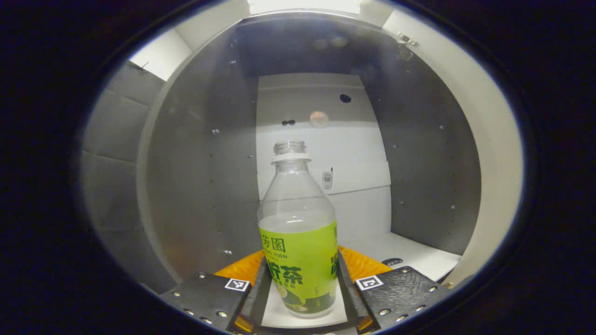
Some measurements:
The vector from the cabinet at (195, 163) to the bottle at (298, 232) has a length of 11.5 cm.
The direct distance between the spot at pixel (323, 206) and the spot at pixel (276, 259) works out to 5.6 cm.
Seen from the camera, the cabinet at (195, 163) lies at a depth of 11.8 cm.
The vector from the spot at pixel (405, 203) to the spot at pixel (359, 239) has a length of 16.9 cm.
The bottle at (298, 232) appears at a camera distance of 8.6 cm.
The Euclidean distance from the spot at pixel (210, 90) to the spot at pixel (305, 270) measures 22.6 cm.
